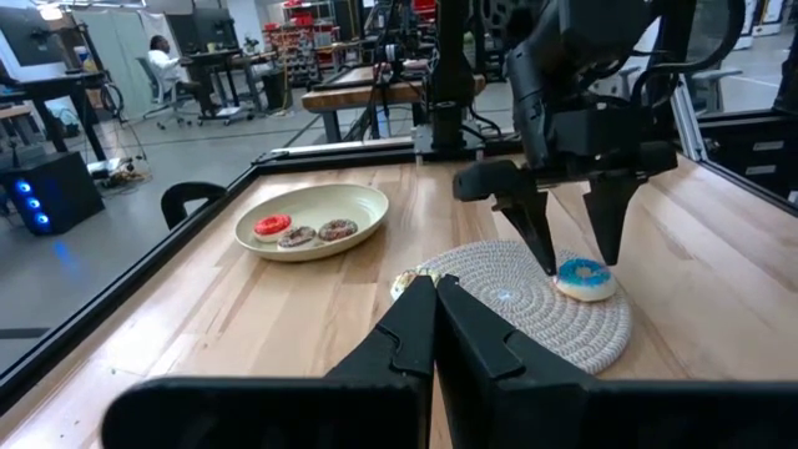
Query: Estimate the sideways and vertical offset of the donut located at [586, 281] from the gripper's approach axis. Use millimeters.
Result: right 149 mm and down 107 mm
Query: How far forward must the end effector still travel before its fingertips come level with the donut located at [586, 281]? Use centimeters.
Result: 21.6 cm
